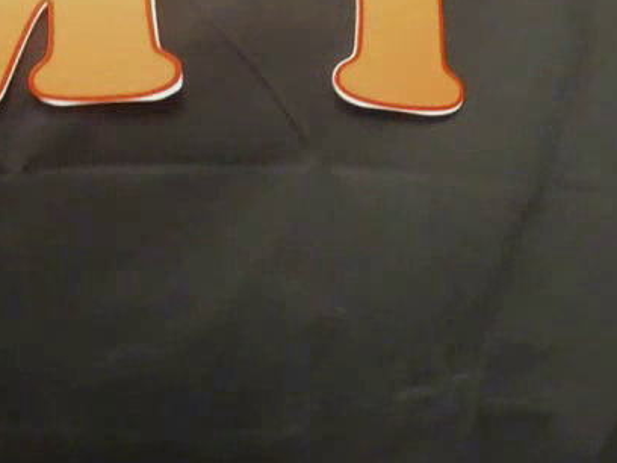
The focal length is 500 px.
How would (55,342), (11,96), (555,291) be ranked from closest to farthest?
(11,96)
(55,342)
(555,291)

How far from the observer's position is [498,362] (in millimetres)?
697

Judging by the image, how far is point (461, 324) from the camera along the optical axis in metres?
0.66

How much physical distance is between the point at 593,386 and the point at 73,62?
0.93 metres

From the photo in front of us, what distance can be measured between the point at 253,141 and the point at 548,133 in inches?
15.87

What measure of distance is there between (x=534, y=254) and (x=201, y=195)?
459mm

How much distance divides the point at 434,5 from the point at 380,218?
316 mm

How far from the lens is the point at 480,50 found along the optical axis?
0.57m

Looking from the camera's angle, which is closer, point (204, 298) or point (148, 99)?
point (148, 99)

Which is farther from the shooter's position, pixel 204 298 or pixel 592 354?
pixel 592 354

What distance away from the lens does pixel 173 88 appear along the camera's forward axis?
483 mm

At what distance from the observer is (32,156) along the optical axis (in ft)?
1.53

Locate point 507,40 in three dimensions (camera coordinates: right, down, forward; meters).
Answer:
(0.278, -0.298, 0.576)

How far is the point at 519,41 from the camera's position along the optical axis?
1.908 ft

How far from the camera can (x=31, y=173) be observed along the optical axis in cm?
47.2

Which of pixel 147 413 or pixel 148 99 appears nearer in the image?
pixel 148 99

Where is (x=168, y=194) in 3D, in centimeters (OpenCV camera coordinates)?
(-14.5, -4.8, 51.2)

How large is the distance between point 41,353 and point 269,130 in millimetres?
415

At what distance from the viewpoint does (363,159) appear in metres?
0.56

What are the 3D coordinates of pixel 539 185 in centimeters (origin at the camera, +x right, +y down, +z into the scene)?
(31.8, -8.5, 62.8)

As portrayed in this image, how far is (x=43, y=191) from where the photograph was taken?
1.577 ft

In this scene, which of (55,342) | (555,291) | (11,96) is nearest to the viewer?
(11,96)

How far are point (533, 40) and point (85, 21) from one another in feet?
1.82
